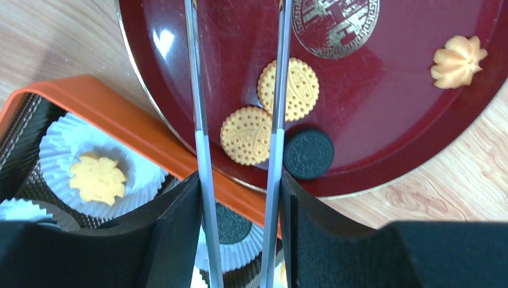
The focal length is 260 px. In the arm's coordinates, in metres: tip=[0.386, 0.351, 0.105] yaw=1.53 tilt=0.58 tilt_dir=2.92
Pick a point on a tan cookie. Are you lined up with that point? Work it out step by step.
Tan cookie: at (99, 179)
Spot straight below the gripper: (235, 143)
Offset right in the image ≈ -0.108 m
Offset up in the image ≈ -0.025 m
Image right, in the arm's axes = (cos(yaw), sin(yaw)) = (cos(1.53), sin(1.53)) = (0.041, 0.999)
Image up, in the arm's axes = (-sin(yaw), cos(yaw)) = (-0.999, 0.041)
Move = offset right · image right + offset up · image up = -0.108 · (0.041, 0.999) + (-0.025) · (-0.999, 0.041) = (0.021, -0.109) m
New position = tip + move = (0.386, 0.351) + (0.021, -0.109) = (0.407, 0.242) m
Distance to move = √(0.021² + (-0.109)²) = 0.111 m
Lined up (within 0.02 m)? 0.111 ≥ 0.02, so no
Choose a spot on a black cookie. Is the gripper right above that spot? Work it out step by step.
Black cookie: at (307, 158)
Spot straight below the gripper: (235, 143)
Offset right in the image ≈ 0.061 m
Offset up in the image ≈ -0.016 m
Image right, in the arm's axes = (cos(yaw), sin(yaw)) = (cos(1.53), sin(1.53)) = (0.041, 0.999)
Image up, in the arm's axes = (-sin(yaw), cos(yaw)) = (-0.999, 0.041)
Move = offset right · image right + offset up · image up = 0.061 · (0.041, 0.999) + (-0.016) · (-0.999, 0.041) = (0.018, 0.060) m
New position = tip + move = (0.386, 0.351) + (0.018, 0.060) = (0.404, 0.411) m
Distance to move = √(0.018² + 0.060²) = 0.063 m
Lined up (within 0.02 m)? 0.063 ≥ 0.02, so no
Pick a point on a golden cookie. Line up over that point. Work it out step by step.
Golden cookie: at (245, 129)
Spot straight below the gripper: (235, 143)
Offset right in the image ≈ 0.009 m
Offset up in the image ≈ 0.011 m
Image right, in the arm's axes = (cos(yaw), sin(yaw)) = (cos(1.53), sin(1.53)) = (0.041, 0.999)
Image up, in the arm's axes = (-sin(yaw), cos(yaw)) = (-0.999, 0.041)
Move = offset right · image right + offset up · image up = 0.009 · (0.041, 0.999) + 0.011 · (-0.999, 0.041) = (-0.011, 0.009) m
New position = tip + move = (0.386, 0.351) + (-0.011, 0.009) = (0.375, 0.360) m
Distance to move = √((-0.011)² + 0.009²) = 0.014 m
Lined up before moving (within 0.02 m)? 0.014 < 0.02, so yes
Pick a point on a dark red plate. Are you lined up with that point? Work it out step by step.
Dark red plate: at (390, 119)
Spot straight below the gripper: (235, 143)
Offset right in the image ≈ 0.140 m
Offset up in the image ≈ 0.014 m
Image right, in the arm's axes = (cos(yaw), sin(yaw)) = (cos(1.53), sin(1.53)) = (0.041, 0.999)
Image up, in the arm's axes = (-sin(yaw), cos(yaw)) = (-0.999, 0.041)
Move = offset right · image right + offset up · image up = 0.140 · (0.041, 0.999) + 0.014 · (-0.999, 0.041) = (-0.008, 0.140) m
New position = tip + move = (0.386, 0.351) + (-0.008, 0.140) = (0.378, 0.491) m
Distance to move = √((-0.008)² + 0.140²) = 0.140 m
Lined up (within 0.02 m)? 0.140 ≥ 0.02, so no
